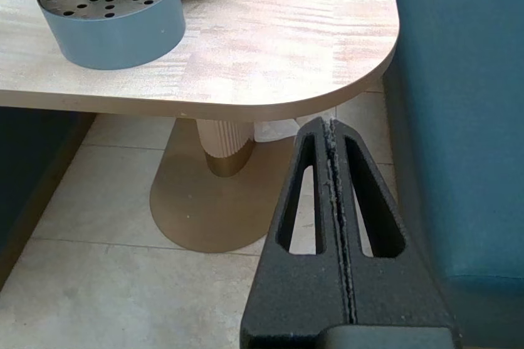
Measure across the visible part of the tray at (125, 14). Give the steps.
True span ≈ 11.4 cm
Edges: (45, 19), (182, 11)
Apparent span = √((182 − 45)² + (19 − 11)²) = 137 px
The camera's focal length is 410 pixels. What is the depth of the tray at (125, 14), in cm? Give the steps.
Distance from the camera = focal length × true span ÷ apparent span = 410 × 11.4 ÷ 137 = 34.1 cm
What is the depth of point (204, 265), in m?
1.03
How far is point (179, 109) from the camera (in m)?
0.34
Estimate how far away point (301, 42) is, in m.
0.39
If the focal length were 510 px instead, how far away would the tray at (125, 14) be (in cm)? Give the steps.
Distance from the camera = focal length × true span ÷ apparent span = 510 × 11.4 ÷ 137 = 42.4 cm
